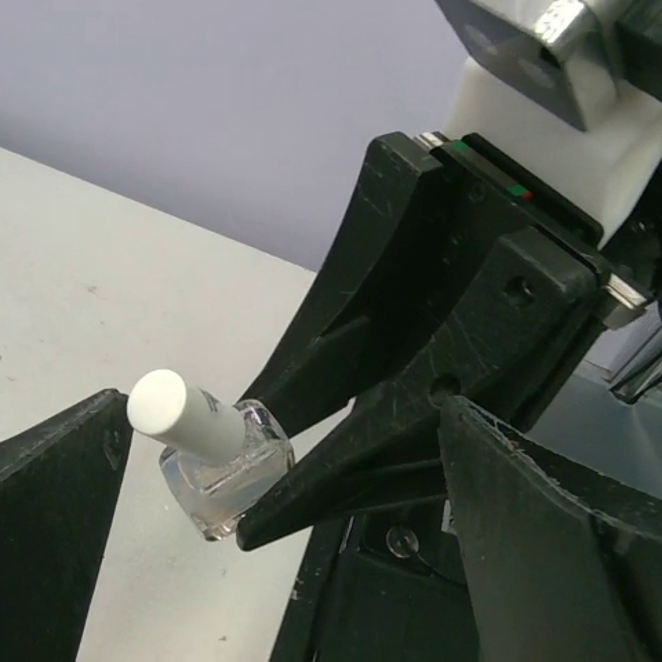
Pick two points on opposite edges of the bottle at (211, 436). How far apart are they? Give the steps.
True size ≈ 3.3 cm
Edges: (163, 473), (258, 402)
Size in the image = √((258 - 163)² + (473 - 402)²) = 119 px
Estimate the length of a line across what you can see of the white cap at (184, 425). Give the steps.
True size ≈ 1.5 cm
Edges: (175, 447), (200, 389)
Size in the image = √((200 - 175)² + (447 - 389)²) = 63 px
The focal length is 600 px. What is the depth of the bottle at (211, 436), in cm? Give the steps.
Depth = focal length · true size / size in the image = 600 · 3.3 / 119 = 16.6 cm
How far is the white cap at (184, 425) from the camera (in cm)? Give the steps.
Depth = focal length · true size / size in the image = 600 · 1.5 / 63 = 14.3 cm
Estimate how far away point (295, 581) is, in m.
0.495
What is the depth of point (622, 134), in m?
0.135
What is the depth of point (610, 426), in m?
0.727
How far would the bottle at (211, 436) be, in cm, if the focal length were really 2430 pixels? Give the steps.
Depth = focal length · true size / size in the image = 2430 · 3.3 / 119 = 67.4 cm
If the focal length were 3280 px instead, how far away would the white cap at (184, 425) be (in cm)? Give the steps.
Depth = focal length · true size / size in the image = 3280 · 1.5 / 63 = 78.1 cm
